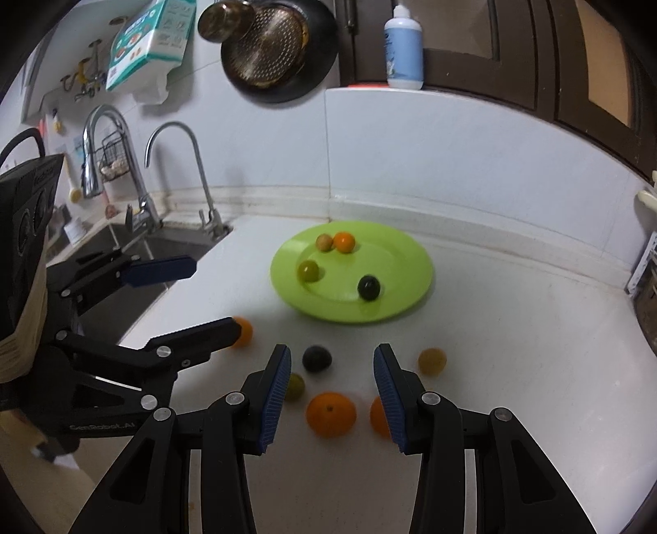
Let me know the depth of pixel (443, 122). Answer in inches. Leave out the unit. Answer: 11.8
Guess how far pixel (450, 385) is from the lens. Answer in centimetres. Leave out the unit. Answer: 21.3
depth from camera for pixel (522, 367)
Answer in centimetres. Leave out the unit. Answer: 21.3
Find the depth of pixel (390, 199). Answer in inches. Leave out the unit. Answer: 16.4
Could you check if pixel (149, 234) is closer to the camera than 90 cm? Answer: yes
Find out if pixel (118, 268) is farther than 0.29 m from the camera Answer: no
